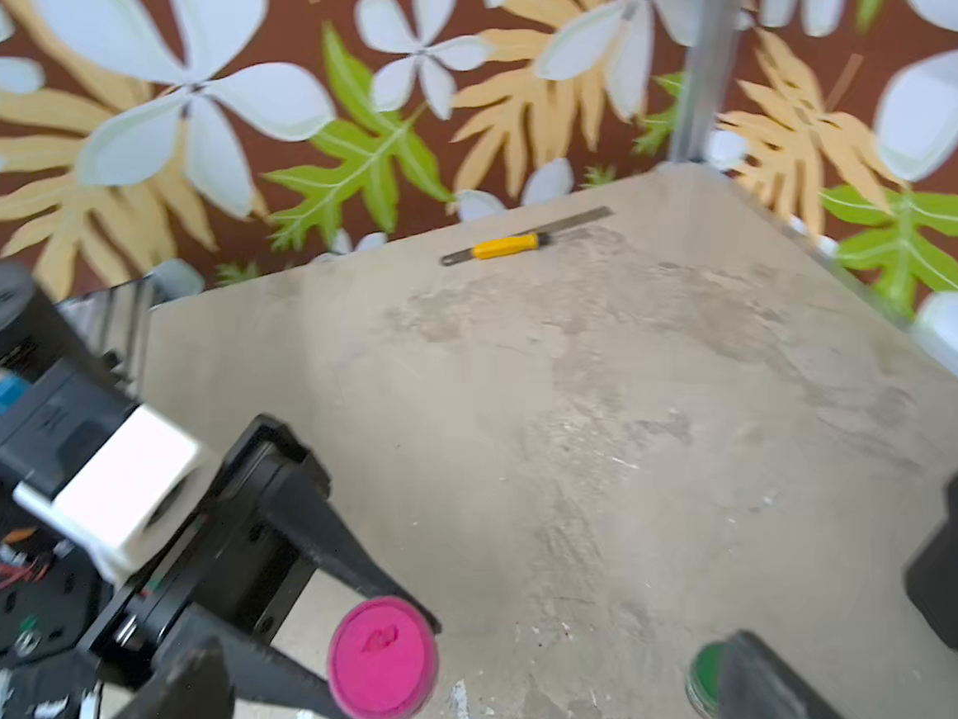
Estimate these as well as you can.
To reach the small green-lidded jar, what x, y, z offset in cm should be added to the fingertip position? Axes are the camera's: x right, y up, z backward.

(13.2, -13.2, -23.1)

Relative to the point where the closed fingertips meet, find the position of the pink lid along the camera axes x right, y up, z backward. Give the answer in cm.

(-2.8, -3.6, -7.8)

